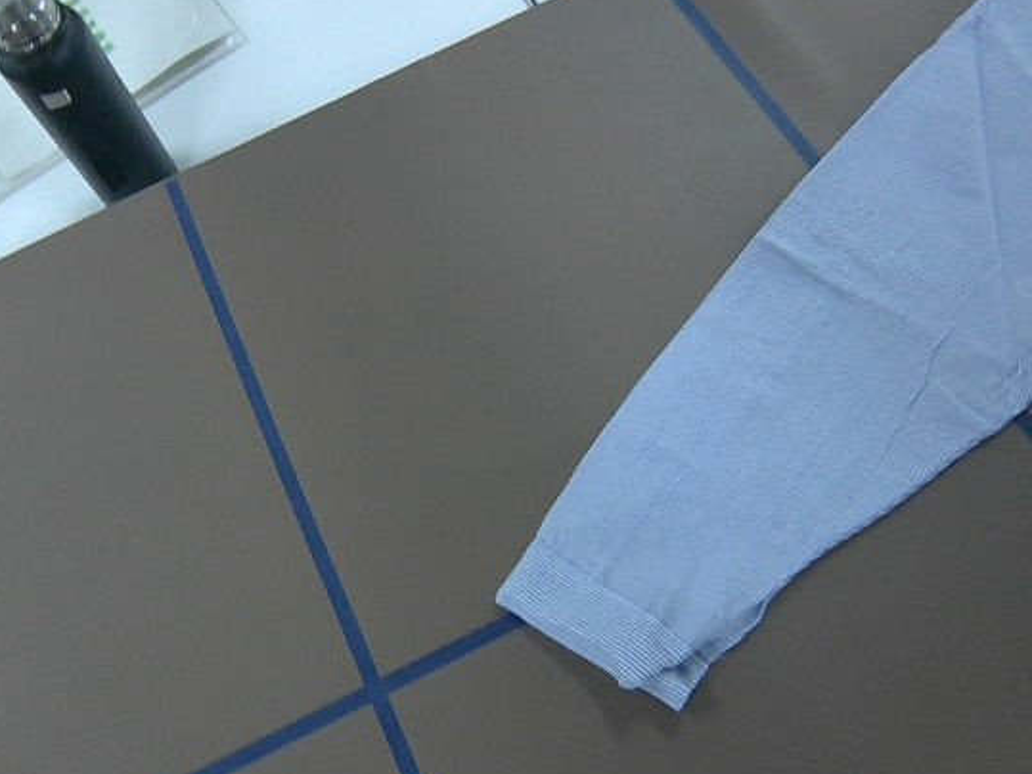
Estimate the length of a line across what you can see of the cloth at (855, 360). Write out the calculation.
Actual span ~ 17.3 cm
Edge pixels: (740, 259), (959, 452)
Apparent span = sqrt((959 - 740)**2 + (452 - 259)**2) = 292 px
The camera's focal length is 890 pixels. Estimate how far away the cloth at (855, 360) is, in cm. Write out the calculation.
Distance = focal length * actual span / apparent span = 890 * 17.3 / 292 = 52.7 cm
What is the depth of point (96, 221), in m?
0.675
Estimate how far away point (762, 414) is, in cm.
53.2
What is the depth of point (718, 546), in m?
0.502
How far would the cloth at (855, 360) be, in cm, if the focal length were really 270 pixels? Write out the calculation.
Distance = focal length * actual span / apparent span = 270 * 17.3 / 292 = 16.0 cm
